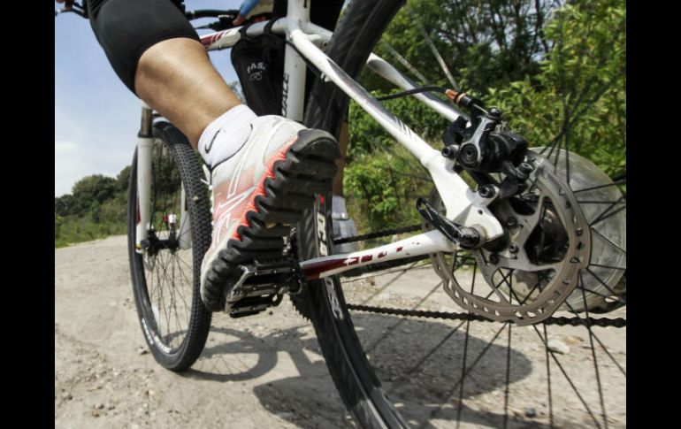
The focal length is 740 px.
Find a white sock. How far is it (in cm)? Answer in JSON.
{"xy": [225, 134], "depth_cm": 99.0}
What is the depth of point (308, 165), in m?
0.925
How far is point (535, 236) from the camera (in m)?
0.883
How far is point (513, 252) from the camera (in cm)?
89.3
